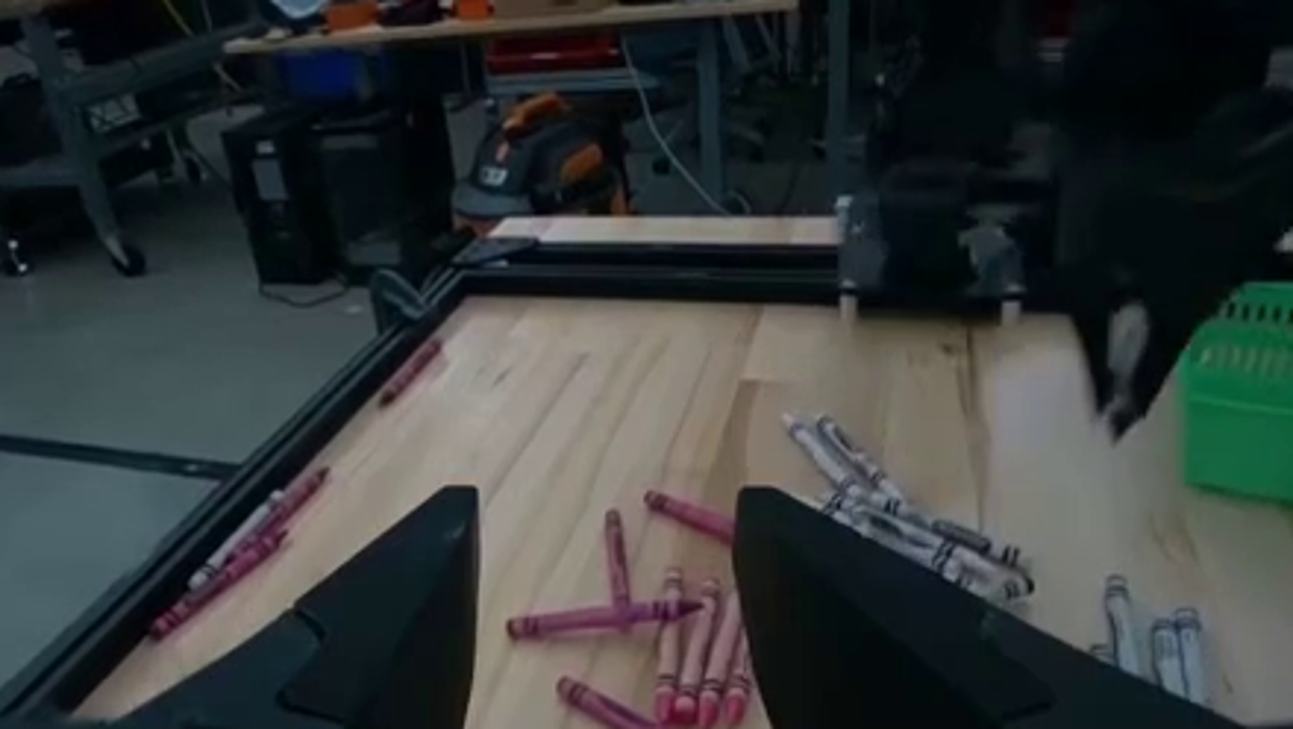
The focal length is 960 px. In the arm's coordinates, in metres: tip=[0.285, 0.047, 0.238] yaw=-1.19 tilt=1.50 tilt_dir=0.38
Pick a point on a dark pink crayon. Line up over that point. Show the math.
Dark pink crayon: at (542, 624)
Where the gripper would land: below the image
Offset right in the image ≈ -0.031 m
Offset up in the image ≈ 0.264 m
Image right, in the arm's axes = (cos(yaw), sin(yaw)) = (cos(-1.19), sin(-1.19)) = (0.372, -0.928)
Image up, in the arm's axes = (-sin(yaw), cos(yaw)) = (0.928, 0.372)
Move = offset right · image right + offset up · image up = -0.031 · (0.372, -0.928) + 0.264 · (0.928, 0.372) = (0.233, 0.127) m
Goal = tip + move = (0.285, 0.047) + (0.233, 0.127) = (0.518, 0.174) m
Length of the move = √(0.233² + 0.127²) = 0.265 m
Lined up already (within 0.02 m)? 0.265 ≥ 0.02, so no
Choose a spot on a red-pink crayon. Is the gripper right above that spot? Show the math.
Red-pink crayon: at (621, 718)
Where the gripper would land: below the image
Offset right in the image ≈ 0.000 m
Offset up in the image ≈ 0.205 m
Image right, in the arm's axes = (cos(yaw), sin(yaw)) = (cos(-1.19), sin(-1.19)) = (0.372, -0.928)
Image up, in the arm's axes = (-sin(yaw), cos(yaw)) = (0.928, 0.372)
Move = offset right · image right + offset up · image up = 0.000 · (0.372, -0.928) + 0.205 · (0.928, 0.372) = (0.190, 0.076) m
Goal = tip + move = (0.285, 0.047) + (0.190, 0.076) = (0.475, 0.123) m
Length of the move = √(0.190² + 0.076²) = 0.205 m
Lined up (within 0.02 m)? 0.205 ≥ 0.02, so no
